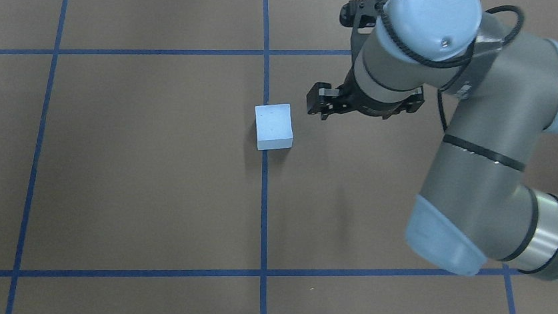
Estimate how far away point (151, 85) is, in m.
0.87
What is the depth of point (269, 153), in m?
0.83
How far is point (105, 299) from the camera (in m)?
0.74
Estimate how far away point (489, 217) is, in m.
0.40
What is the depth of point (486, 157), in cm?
40.1
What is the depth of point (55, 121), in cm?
85.0
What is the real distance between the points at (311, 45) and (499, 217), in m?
0.56
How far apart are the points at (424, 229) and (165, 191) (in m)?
0.51
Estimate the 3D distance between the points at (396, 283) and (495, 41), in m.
0.50
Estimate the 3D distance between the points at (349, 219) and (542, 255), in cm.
39.8
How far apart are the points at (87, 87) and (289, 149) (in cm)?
39.4
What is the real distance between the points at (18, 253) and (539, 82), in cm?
78.6
